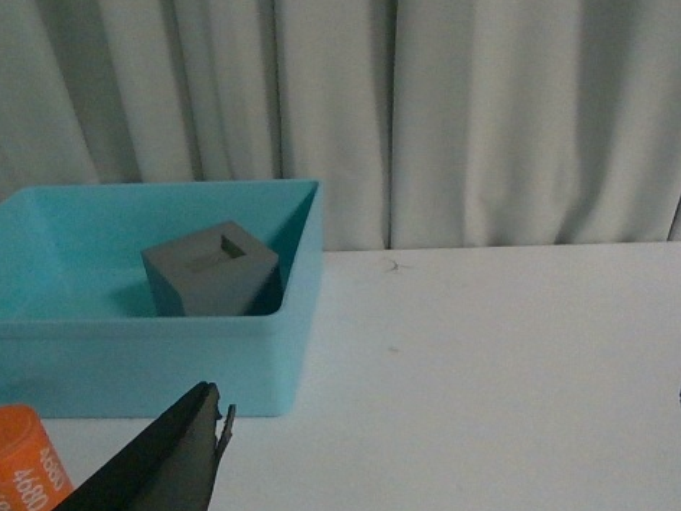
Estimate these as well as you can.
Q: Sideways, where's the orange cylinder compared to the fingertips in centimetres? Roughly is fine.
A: The sideways correction needed to align the end effector with the orange cylinder is 22 centimeters left.
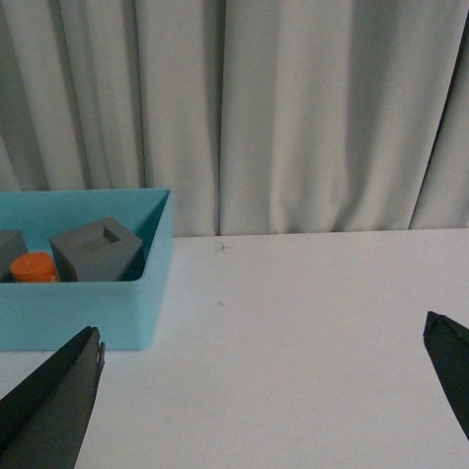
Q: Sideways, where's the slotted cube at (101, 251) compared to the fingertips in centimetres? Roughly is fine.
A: The sideways correction needed to align the end effector with the slotted cube at (101, 251) is 15 centimeters left.
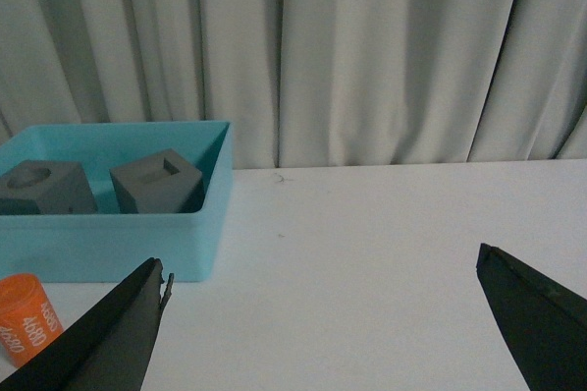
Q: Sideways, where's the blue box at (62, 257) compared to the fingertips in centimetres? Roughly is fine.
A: The sideways correction needed to align the end effector with the blue box is 24 centimeters left.
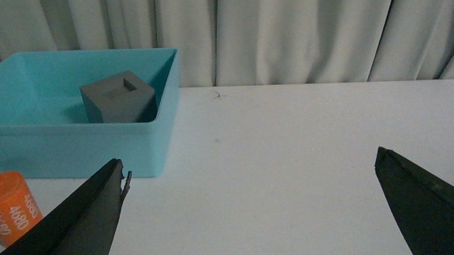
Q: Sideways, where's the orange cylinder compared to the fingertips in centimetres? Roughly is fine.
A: The sideways correction needed to align the end effector with the orange cylinder is 23 centimeters left.
